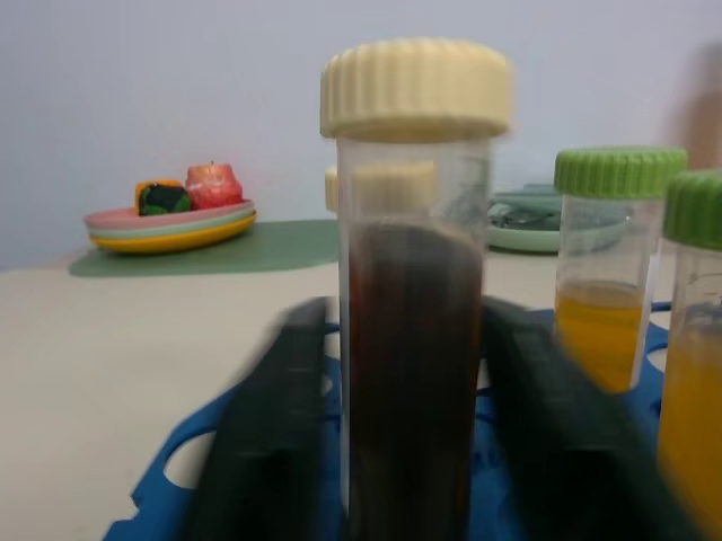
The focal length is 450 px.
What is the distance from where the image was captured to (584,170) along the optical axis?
12.1 centimetres

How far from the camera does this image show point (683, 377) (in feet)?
0.295

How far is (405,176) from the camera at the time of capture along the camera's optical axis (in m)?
0.076

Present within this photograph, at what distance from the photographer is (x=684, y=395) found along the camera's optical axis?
0.296ft

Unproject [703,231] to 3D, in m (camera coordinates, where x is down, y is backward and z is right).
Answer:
(-0.007, -0.077, 0.059)

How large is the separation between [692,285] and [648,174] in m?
0.043

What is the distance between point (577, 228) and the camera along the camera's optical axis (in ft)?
0.429

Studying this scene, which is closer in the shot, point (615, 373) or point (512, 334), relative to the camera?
point (512, 334)

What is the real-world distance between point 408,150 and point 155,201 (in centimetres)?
51.2

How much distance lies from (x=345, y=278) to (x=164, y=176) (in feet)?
2.077

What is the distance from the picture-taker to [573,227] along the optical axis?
0.132 metres

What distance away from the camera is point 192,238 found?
1.623 ft

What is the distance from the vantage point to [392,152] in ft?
0.248

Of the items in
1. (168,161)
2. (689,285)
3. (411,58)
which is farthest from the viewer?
(168,161)

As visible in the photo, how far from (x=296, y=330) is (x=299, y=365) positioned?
10 millimetres

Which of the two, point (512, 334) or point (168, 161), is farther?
point (168, 161)

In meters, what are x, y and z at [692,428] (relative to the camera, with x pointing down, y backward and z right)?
(0.032, -0.090, 0.067)
